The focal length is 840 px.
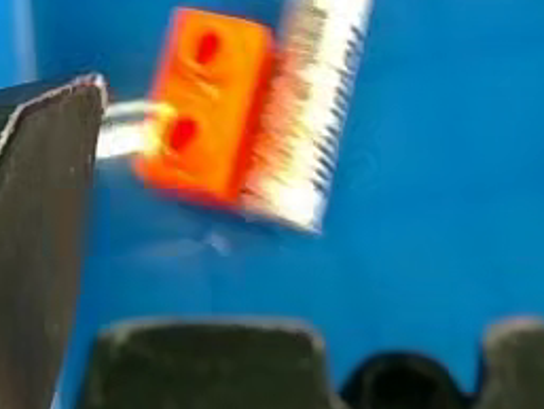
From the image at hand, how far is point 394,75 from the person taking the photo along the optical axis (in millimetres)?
151

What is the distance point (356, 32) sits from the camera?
0.499 feet

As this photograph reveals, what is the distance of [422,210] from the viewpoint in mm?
145

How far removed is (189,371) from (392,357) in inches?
0.68

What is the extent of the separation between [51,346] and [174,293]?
64mm

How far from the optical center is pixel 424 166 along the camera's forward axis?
0.15 m

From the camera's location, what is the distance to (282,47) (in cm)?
15.2

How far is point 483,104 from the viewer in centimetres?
14.8

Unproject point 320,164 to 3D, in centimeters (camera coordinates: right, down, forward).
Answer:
(0.9, -0.7, 14.6)

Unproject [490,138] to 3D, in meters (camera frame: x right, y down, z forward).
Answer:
(0.039, -0.012, 0.147)

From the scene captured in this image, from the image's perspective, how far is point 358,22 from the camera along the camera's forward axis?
0.499 feet

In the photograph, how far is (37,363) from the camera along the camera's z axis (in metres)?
0.08

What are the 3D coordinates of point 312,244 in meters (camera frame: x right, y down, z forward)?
(0.007, 0.007, 0.146)

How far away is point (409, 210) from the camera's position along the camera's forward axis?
145mm
